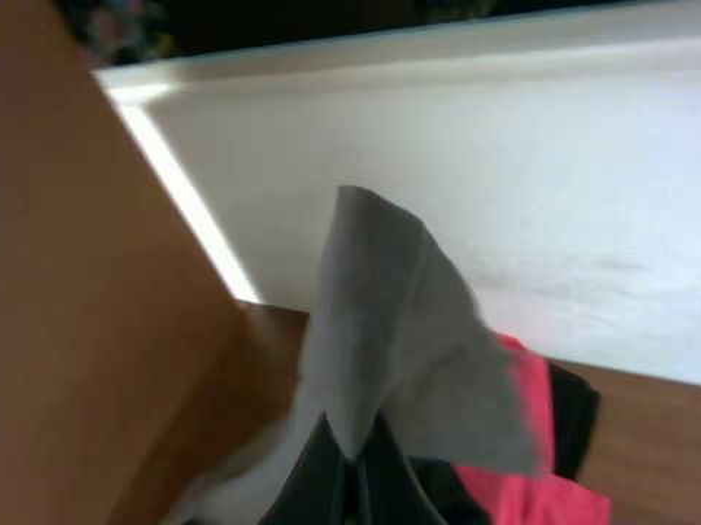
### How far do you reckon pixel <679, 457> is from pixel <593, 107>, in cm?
roughly 36.3 cm

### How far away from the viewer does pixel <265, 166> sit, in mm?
547 mm, roughly.

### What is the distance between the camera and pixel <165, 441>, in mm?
Roughly 637 mm from the viewpoint.

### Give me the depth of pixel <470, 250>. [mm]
513 mm or so.

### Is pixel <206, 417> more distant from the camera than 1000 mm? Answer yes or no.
No

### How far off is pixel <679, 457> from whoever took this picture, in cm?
Around 46.4 cm.

